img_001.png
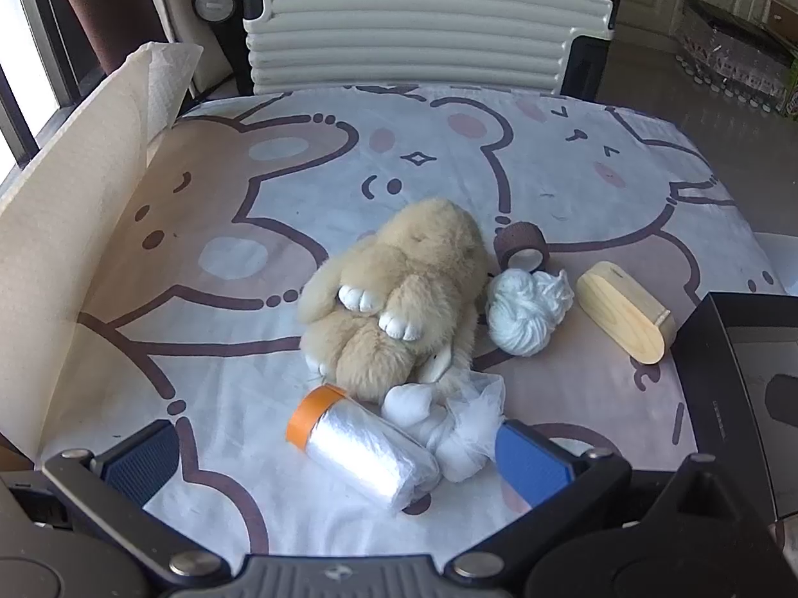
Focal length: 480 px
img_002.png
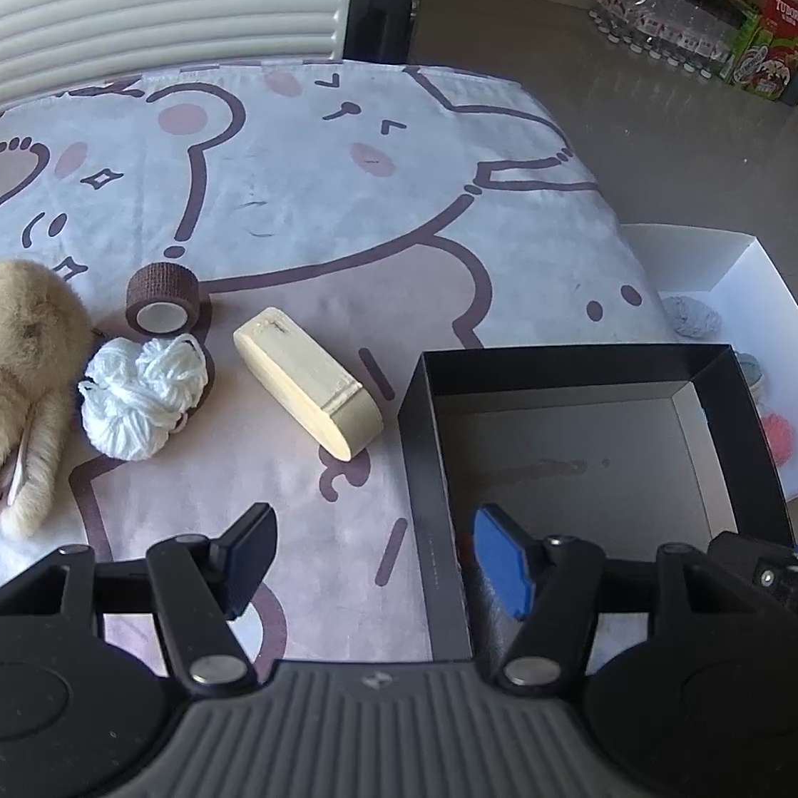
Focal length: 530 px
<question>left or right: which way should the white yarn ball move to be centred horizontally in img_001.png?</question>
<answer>Left</answer>
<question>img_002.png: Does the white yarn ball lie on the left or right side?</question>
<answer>Left</answer>
